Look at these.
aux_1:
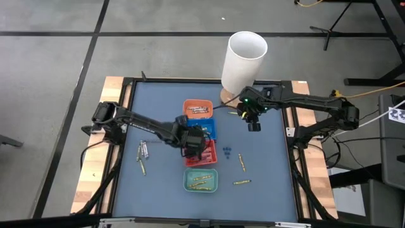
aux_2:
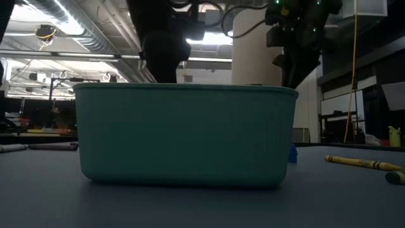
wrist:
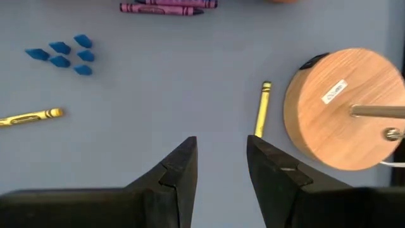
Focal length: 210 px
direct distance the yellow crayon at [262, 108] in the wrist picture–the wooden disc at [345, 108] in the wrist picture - 0.090 m
